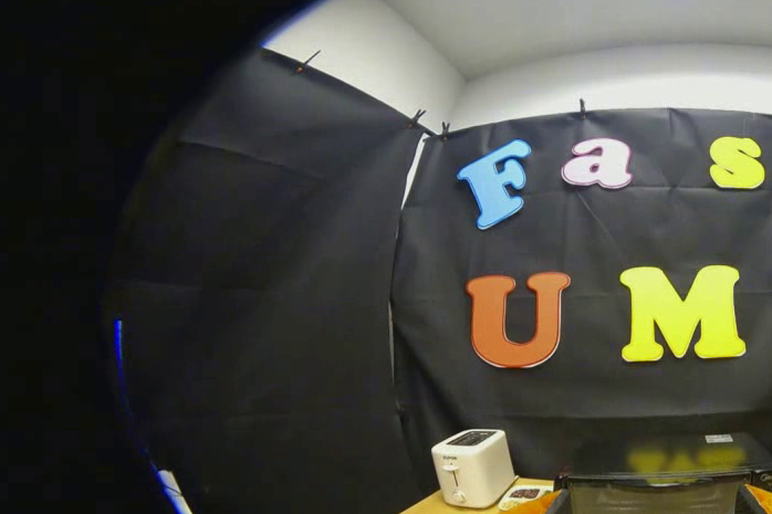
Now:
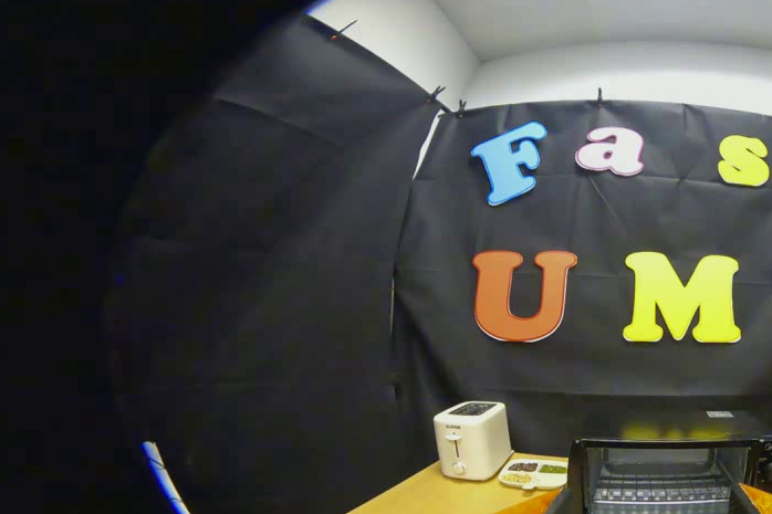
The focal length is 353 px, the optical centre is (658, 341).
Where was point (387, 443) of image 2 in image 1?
[395, 471]
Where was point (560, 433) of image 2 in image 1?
[564, 457]
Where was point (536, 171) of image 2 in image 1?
[524, 191]
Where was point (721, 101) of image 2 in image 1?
[709, 102]
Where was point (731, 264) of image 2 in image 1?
[731, 274]
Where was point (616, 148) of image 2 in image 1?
[603, 160]
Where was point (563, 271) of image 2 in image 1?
[557, 293]
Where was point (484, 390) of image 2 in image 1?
[487, 417]
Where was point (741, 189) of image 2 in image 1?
[736, 193]
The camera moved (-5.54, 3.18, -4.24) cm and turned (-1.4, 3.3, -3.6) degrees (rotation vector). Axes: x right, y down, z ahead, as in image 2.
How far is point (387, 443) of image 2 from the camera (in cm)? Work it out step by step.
Match in image 1: (395, 471)
Lens distortion: too large to triangulate
Depth ≈ 82.9 cm
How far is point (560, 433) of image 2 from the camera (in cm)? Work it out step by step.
Match in image 1: (564, 457)
Lens distortion: too large to triangulate
Depth ≈ 98.1 cm
